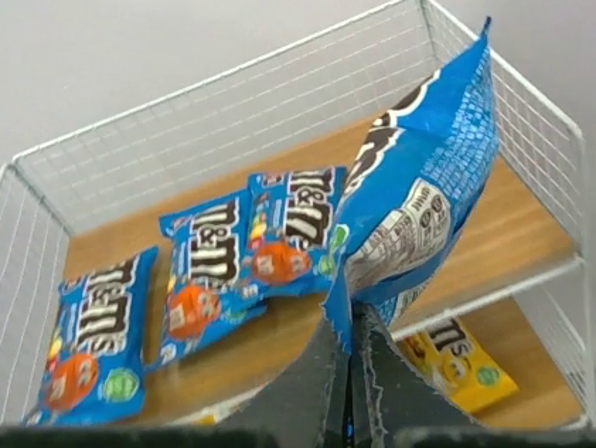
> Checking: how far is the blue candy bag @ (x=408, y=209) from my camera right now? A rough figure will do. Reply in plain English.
The camera sees the blue candy bag @ (x=408, y=209) at a depth of 0.13 m.
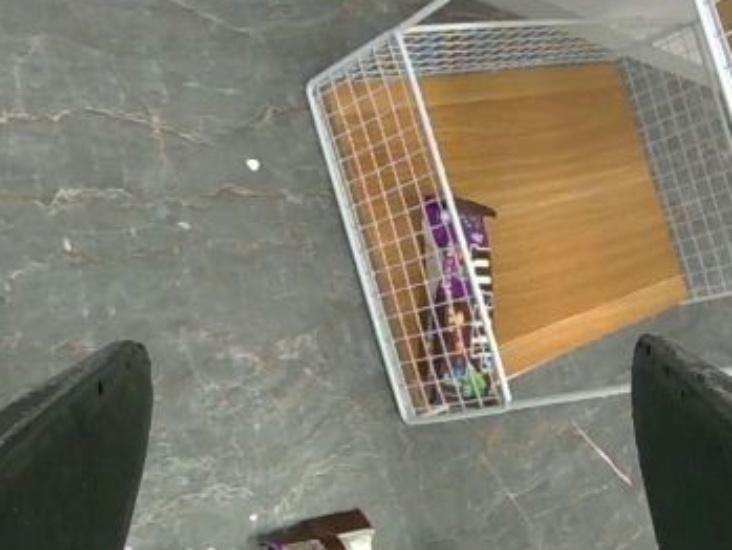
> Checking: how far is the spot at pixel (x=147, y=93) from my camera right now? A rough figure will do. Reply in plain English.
The camera sees the spot at pixel (x=147, y=93) at a depth of 0.45 m.
